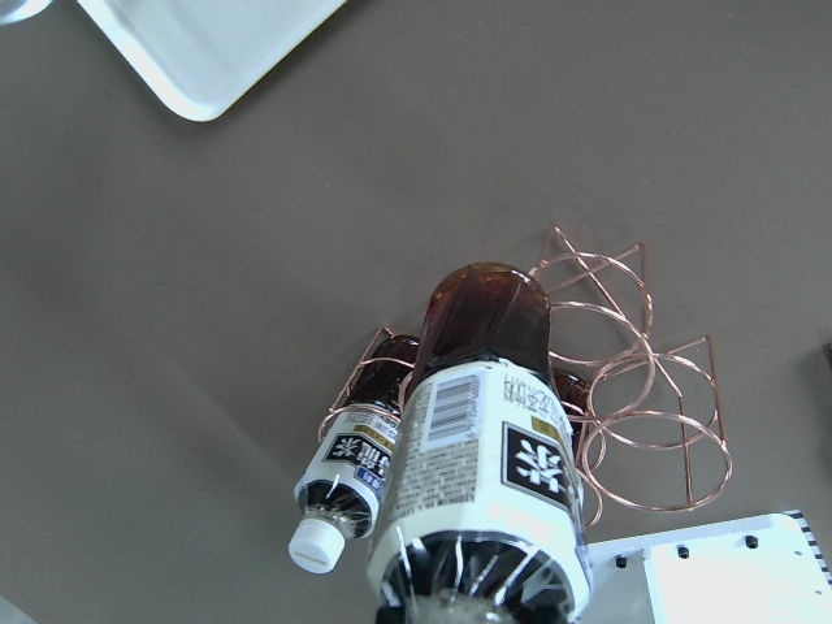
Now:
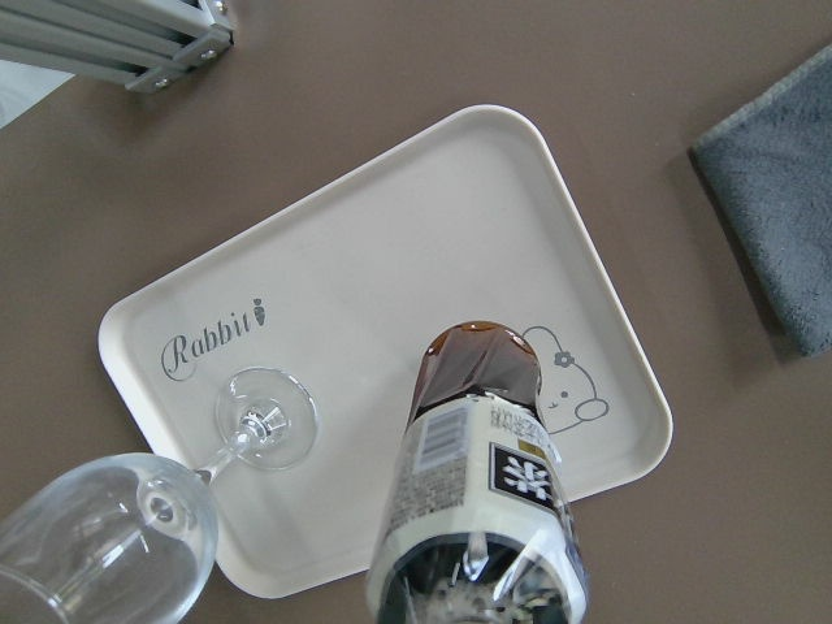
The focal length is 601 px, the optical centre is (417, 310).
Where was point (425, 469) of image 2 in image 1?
moved
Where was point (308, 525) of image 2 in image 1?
[226, 36]
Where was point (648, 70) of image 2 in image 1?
out of view
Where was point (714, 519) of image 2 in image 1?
out of view
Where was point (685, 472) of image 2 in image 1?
out of view
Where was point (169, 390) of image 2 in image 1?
out of view
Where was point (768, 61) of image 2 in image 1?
out of view
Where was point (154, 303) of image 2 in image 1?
out of view
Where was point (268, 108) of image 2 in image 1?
out of view
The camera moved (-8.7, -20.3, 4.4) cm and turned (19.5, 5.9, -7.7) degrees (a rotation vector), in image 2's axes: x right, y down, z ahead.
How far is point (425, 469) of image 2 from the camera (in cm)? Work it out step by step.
Same point in image 1: it moved, so can't triangulate
Depth by eye ≈ 17.9 cm
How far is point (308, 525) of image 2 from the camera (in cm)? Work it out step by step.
Same point in image 1: (226, 36)
Lens distortion: small
Corrected for the turn = (226, 36) rotated by (-19.5, -5.9, 7.7) degrees = (200, 227)
Disparity in y = 227 - 525 = -298 px
Pixels from centre = 227 - 310 = -83 px
Depth = (focal length × move down - pixels from centre × move ahead) / disparity = (601 × (-20.3) - (-83) × 4.4) / (-298) = (-12200.3 - (-365.2)) / (-298) = -11835.1 / (-298) = 39.7 cm
